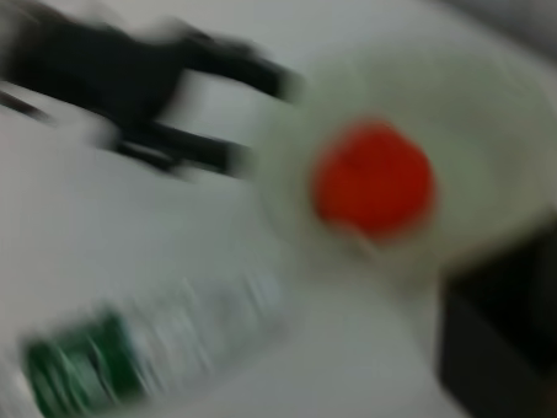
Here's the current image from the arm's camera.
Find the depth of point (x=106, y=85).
Approximately 17.6 in.
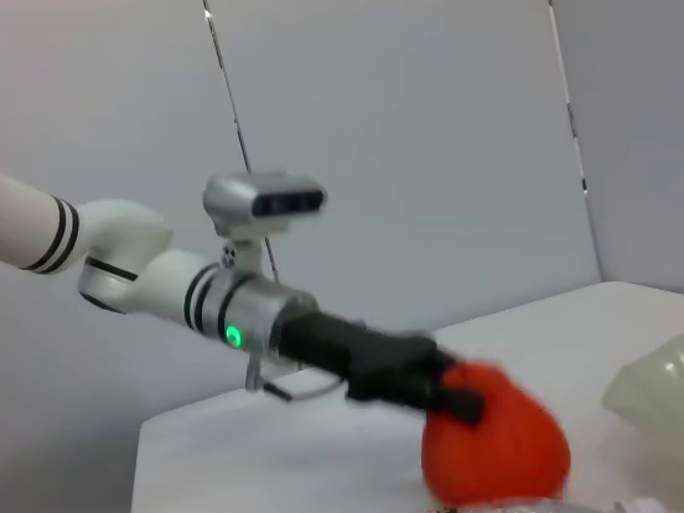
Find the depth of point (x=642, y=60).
Approximately 31.2 in.
